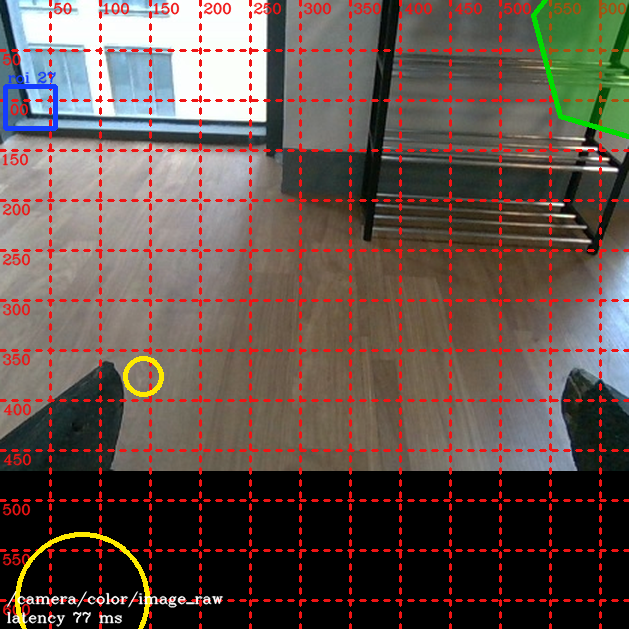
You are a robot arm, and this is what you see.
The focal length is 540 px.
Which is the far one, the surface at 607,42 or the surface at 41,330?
surface at 607,42
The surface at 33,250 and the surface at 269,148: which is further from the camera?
surface at 269,148
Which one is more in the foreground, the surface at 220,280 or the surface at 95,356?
surface at 95,356
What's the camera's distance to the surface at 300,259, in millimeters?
1103
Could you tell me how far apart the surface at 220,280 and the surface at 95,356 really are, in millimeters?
281
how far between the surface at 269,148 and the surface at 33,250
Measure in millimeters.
787
